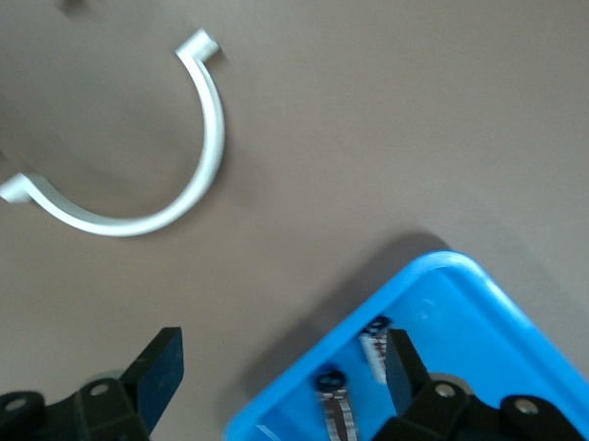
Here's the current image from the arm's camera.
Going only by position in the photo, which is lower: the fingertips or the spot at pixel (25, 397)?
The spot at pixel (25, 397)
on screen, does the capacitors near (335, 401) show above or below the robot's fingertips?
Below
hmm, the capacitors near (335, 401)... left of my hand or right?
Right
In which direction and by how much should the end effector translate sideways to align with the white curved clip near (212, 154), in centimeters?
6.0 cm to the left
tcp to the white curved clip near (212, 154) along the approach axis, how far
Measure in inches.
Roughly 4.9 in
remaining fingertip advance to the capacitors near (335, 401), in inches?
Roughly 5.6 in
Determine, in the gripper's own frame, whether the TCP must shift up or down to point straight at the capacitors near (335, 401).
Down
